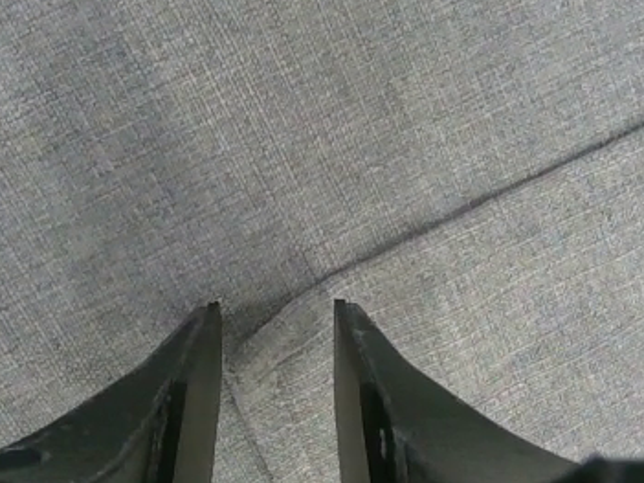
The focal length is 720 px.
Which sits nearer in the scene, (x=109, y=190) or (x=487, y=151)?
(x=109, y=190)

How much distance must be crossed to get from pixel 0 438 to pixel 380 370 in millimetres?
90

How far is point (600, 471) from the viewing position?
0.034 metres

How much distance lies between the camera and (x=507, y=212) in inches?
6.63

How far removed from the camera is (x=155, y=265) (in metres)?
0.149

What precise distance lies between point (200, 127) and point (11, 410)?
7.1cm

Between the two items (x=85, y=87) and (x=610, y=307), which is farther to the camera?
(x=610, y=307)

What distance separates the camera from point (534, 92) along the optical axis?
16.4cm

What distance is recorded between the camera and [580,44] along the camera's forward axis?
0.165 m

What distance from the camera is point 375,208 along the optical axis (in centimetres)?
16.0

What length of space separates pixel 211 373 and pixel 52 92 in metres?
0.062

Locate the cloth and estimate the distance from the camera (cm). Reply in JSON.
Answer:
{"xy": [327, 65], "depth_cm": 15.0}

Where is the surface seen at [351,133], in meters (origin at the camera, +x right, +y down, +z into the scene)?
(0.006, -0.023, 0.155)

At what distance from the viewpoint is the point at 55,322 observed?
14.6 centimetres

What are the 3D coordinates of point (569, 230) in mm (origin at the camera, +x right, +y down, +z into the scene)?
(59, -3, 174)

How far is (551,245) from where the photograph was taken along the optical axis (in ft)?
0.569

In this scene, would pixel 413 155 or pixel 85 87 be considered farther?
pixel 413 155

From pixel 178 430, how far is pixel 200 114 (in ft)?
0.245
